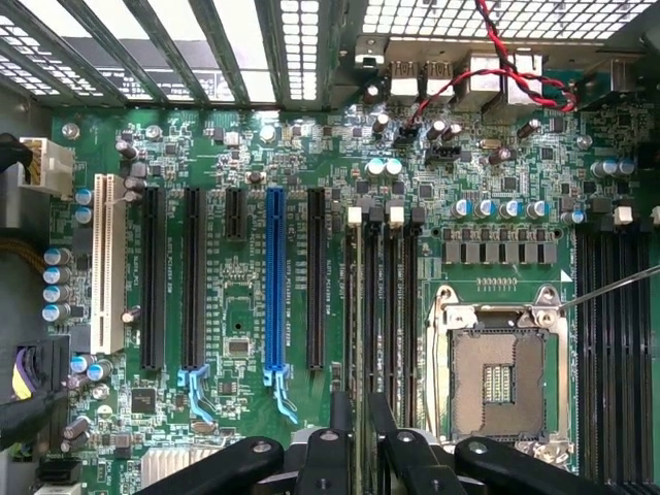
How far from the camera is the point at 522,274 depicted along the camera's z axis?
8.50 inches

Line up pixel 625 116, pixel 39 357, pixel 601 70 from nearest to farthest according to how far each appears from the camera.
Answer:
pixel 39 357 → pixel 601 70 → pixel 625 116

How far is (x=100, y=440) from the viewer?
20.3cm

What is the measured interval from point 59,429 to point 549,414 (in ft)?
0.821

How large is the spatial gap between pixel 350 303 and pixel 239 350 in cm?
6.2

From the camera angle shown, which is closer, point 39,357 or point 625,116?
point 39,357

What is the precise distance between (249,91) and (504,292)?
0.166m

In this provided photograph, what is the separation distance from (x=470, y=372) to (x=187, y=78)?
200 millimetres

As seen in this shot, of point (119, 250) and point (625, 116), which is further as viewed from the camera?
point (625, 116)

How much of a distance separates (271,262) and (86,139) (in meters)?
0.116

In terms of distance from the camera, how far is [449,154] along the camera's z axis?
0.208 metres

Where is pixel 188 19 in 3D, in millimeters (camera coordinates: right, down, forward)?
(-48, -79, 136)

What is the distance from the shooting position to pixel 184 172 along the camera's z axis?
0.689ft

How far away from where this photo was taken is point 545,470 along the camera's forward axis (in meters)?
0.086

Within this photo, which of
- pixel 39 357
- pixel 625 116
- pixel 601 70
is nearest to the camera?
pixel 39 357

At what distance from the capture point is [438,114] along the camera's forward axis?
0.216m

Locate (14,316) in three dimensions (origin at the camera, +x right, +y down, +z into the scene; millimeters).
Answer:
(-147, 30, 188)

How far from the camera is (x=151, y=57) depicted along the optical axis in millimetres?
162

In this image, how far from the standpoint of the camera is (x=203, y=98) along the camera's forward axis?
0.662ft

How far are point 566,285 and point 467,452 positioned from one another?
0.159 meters

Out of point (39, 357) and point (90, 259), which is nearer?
point (39, 357)

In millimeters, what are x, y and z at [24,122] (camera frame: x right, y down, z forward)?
(-149, -64, 196)

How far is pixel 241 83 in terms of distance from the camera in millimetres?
185
